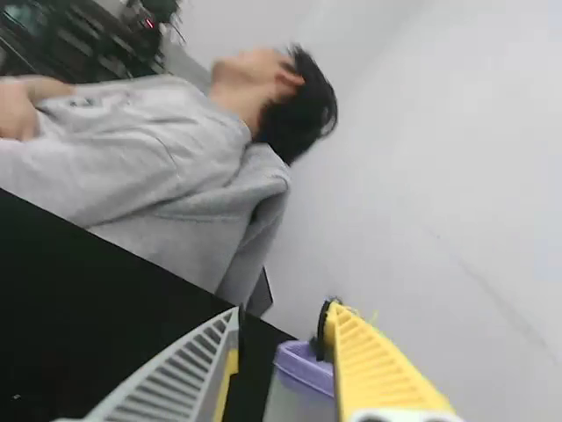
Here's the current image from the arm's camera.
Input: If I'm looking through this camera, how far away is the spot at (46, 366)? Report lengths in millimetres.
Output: approx. 318 mm
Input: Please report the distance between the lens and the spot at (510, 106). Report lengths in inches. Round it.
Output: approx. 31 in
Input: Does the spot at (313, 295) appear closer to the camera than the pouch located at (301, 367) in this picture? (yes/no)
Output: no
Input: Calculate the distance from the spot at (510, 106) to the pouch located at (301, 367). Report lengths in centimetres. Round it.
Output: approx. 78 cm
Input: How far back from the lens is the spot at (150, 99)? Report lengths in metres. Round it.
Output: approx. 0.61 m
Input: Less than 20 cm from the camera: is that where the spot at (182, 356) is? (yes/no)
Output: yes
